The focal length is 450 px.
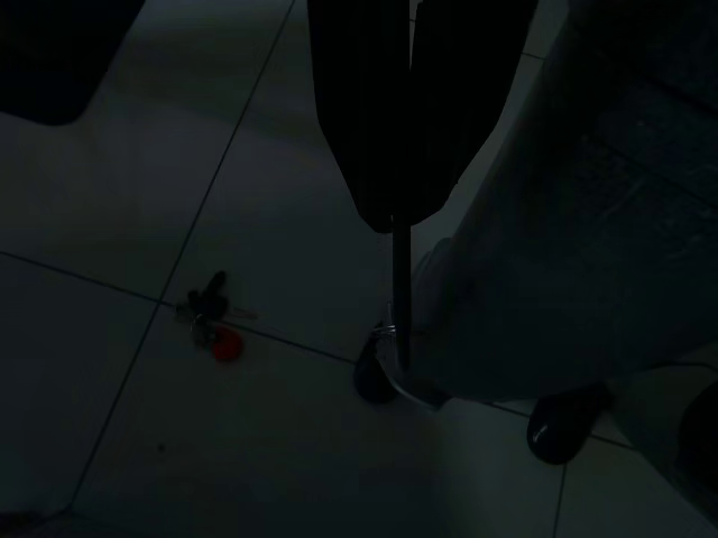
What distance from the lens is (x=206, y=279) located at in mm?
595

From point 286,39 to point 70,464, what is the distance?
686 mm

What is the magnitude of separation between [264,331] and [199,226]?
17.6cm

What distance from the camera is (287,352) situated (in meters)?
0.574

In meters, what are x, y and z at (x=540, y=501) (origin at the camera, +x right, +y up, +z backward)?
(0.224, -0.281, -0.544)

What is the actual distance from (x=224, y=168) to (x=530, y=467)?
58.2cm

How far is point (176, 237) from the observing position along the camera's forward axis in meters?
0.613

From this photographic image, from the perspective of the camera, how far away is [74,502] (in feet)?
1.683

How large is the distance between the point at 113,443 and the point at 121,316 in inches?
6.18

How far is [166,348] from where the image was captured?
56.7 centimetres

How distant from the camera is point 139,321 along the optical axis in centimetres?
57.5

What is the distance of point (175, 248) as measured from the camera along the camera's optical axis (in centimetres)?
60.7

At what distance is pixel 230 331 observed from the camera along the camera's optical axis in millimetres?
568

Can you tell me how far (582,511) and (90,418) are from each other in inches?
24.43

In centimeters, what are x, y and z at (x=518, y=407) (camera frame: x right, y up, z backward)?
(20.8, -17.2, -57.7)

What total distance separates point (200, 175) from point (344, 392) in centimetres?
37.3

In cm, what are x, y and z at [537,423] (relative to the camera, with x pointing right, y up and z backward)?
(22.7, -18.7, -55.9)

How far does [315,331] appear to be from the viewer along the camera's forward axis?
584 millimetres
